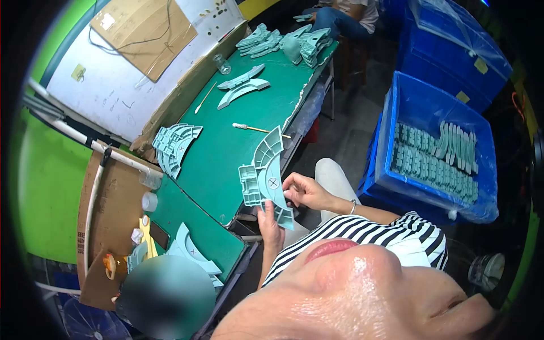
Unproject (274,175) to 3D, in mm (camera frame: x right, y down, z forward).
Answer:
(-8, 6, 412)

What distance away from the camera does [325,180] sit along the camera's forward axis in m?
0.70

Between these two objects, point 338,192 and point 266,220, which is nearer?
point 266,220

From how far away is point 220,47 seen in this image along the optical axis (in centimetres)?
69.5

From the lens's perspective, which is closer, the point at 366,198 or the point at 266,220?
the point at 266,220

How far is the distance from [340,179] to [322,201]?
366 millimetres

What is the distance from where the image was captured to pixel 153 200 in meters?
0.66

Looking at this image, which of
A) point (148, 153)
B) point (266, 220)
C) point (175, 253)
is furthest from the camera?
point (148, 153)

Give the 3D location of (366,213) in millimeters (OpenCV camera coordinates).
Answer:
(211, 97, 371)

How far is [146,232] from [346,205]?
88.3cm

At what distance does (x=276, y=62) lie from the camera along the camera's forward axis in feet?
2.36

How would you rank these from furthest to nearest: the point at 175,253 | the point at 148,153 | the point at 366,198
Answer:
the point at 366,198, the point at 148,153, the point at 175,253

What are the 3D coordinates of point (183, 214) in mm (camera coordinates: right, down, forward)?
(-385, 170, 618)

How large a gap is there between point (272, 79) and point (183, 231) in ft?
2.37

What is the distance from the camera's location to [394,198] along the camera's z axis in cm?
70.9

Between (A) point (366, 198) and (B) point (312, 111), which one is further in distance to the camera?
(A) point (366, 198)

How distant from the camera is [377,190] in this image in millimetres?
774

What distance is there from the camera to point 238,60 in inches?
31.22

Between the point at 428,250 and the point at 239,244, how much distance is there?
513 mm

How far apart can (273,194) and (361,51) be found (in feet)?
5.11

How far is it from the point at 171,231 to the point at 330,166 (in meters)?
0.75

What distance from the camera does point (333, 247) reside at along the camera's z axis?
10.1 centimetres

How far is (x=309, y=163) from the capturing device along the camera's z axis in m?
1.28
